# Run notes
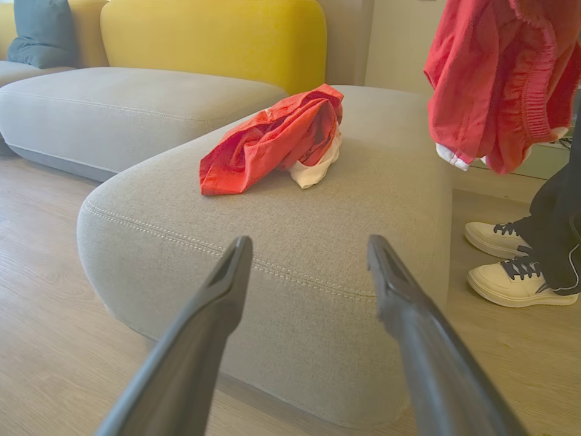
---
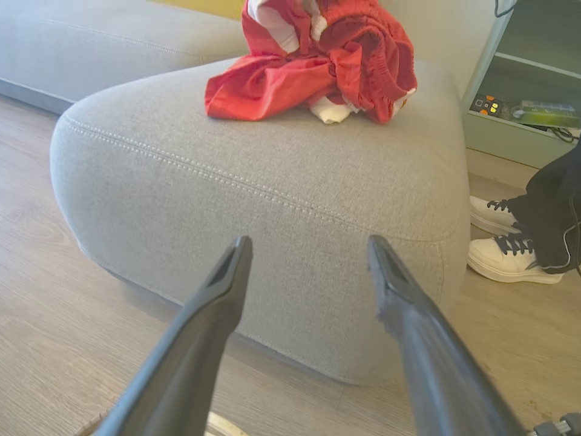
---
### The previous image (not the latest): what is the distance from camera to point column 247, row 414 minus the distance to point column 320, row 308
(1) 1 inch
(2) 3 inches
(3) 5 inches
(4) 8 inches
(4) 8 inches

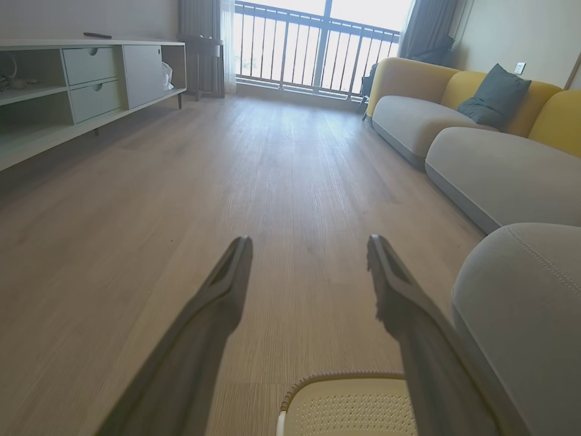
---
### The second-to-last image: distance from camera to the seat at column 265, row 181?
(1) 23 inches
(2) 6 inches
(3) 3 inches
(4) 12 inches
(4) 12 inches

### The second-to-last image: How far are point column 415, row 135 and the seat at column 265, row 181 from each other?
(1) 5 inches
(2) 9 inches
(2) 9 inches

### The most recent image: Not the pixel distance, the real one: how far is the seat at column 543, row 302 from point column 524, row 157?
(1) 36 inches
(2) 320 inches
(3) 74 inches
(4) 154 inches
(1) 36 inches

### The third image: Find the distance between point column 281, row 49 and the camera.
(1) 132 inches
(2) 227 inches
(1) 132 inches

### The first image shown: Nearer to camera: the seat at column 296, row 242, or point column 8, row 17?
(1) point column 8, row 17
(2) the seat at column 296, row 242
(2) the seat at column 296, row 242

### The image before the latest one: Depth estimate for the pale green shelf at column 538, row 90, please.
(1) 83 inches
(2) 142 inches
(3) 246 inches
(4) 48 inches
(4) 48 inches

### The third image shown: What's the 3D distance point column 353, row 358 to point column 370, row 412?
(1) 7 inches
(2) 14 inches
(1) 7 inches

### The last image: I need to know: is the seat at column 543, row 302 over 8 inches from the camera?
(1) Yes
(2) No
(1) Yes

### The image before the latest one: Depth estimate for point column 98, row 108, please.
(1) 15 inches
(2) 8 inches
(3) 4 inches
(1) 15 inches

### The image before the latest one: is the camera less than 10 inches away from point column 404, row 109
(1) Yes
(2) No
(2) No

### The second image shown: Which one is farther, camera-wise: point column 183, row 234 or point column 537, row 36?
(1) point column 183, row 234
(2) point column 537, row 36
(2) point column 537, row 36

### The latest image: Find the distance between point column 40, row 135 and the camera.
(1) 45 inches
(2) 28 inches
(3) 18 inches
(1) 45 inches

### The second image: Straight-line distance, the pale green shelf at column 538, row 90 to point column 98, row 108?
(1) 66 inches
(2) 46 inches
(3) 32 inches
(1) 66 inches

